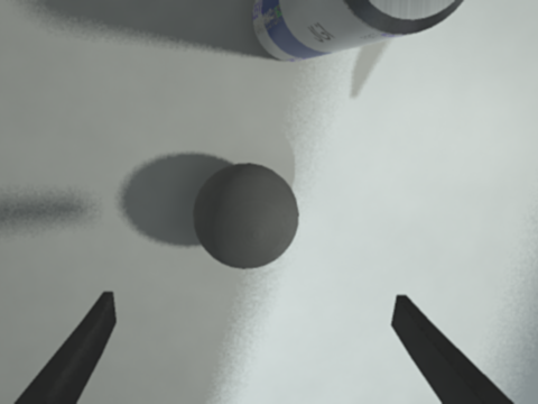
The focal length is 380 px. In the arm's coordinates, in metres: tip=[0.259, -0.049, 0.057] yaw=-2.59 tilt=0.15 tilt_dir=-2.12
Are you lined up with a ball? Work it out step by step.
Ball: at (246, 216)
Where the gripper would land: (229, 241)
Offset right in the image ~ 0.008 m
Offset up in the image ~ 0.015 m
Image right, in the arm's axes = (cos(yaw), sin(yaw)) = (cos(-2.59), sin(-2.59)) = (-0.852, -0.524)
Image up, in the arm's axes = (-sin(yaw), cos(yaw)) = (0.524, -0.852)
Move = offset right * image right + offset up * image up = 0.008 * (-0.852, -0.524) + 0.015 * (0.524, -0.852) = (0.001, -0.017) m
Target = tip + move = (0.259, -0.049) + (0.001, -0.017) = (0.260, -0.066) m
Distance to move = sqrt(0.001**2 + (-0.017)**2) = 0.017 m
Lined up (within 0.02 m)? 0.017 < 0.02, so yes
